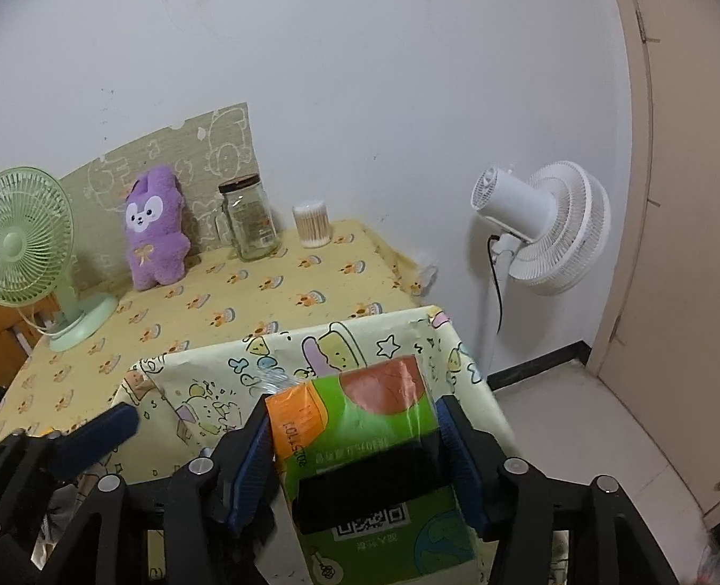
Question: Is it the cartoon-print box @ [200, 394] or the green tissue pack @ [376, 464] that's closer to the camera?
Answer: Pretty sure it's the green tissue pack.

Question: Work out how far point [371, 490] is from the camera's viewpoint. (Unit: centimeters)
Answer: Roughly 8.4 cm.

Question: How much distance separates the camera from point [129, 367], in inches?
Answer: Somewhere near 13.0 in.

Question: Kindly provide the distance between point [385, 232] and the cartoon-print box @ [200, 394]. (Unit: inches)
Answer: Straight line: 22.9 in.

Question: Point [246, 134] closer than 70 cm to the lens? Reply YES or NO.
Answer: YES

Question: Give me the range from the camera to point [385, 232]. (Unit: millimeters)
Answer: Roughly 708 mm from the viewpoint.

